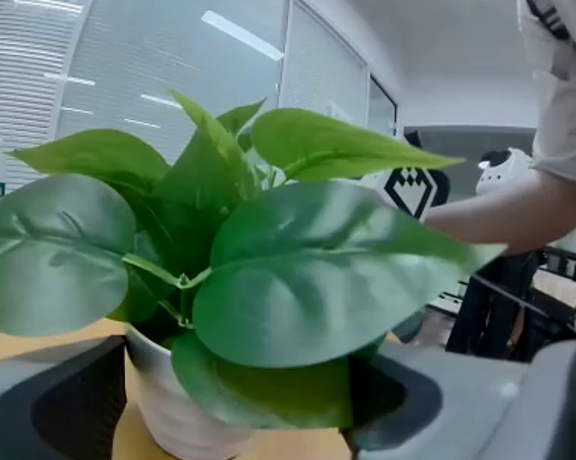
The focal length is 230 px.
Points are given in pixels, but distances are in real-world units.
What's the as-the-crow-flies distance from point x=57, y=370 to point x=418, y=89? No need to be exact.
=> That's roughly 377 cm.
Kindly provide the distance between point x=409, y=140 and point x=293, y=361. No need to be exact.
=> I get 91 cm.
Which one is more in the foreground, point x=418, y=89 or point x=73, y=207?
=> It's point x=73, y=207.
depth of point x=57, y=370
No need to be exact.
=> 5 cm or so.
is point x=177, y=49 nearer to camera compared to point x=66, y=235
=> no
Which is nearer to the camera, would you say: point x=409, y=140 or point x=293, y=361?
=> Point x=293, y=361 sits closer.
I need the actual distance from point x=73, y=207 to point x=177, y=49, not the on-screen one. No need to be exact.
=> Looks like 119 cm.
